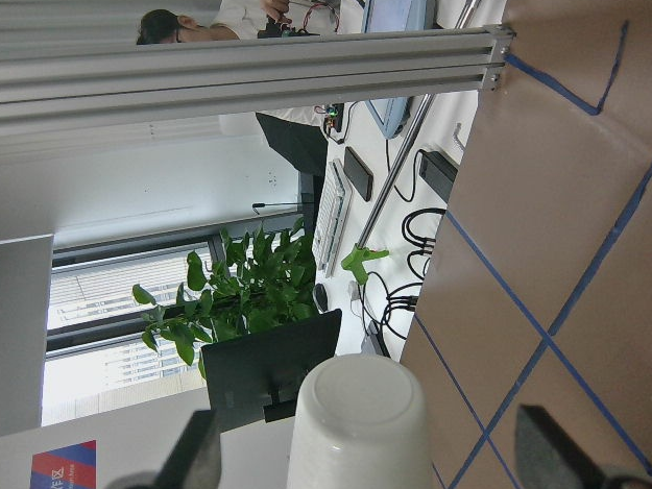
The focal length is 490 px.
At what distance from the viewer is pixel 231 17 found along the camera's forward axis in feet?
4.892

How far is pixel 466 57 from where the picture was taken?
512 millimetres

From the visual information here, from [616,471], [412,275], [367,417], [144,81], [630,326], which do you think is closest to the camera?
[367,417]

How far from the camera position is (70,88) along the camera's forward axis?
0.402 metres

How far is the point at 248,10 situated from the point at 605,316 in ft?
4.503

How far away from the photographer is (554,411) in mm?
569

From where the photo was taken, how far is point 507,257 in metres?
0.600

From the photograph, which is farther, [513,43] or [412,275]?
[412,275]

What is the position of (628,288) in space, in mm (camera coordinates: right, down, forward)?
(277, 40, 442)

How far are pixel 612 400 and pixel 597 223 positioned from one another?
18.0 centimetres

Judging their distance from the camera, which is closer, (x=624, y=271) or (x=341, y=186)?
(x=624, y=271)

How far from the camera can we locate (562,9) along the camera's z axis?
45.4 cm

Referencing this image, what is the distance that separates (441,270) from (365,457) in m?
0.594

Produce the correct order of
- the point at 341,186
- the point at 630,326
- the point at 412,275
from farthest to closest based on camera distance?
the point at 341,186 > the point at 412,275 > the point at 630,326

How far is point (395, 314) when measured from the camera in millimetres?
1101

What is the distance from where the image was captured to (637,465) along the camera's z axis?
467 millimetres

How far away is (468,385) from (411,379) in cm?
58.1

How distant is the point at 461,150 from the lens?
770 millimetres

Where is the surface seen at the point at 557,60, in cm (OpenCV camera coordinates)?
(22.6, -18.0, 47.2)

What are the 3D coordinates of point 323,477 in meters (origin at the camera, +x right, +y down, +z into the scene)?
(-0.001, 0.094, 0.197)

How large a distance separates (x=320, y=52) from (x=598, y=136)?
0.879 ft

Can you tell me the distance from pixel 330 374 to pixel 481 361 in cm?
54.5

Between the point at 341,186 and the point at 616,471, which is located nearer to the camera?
the point at 616,471
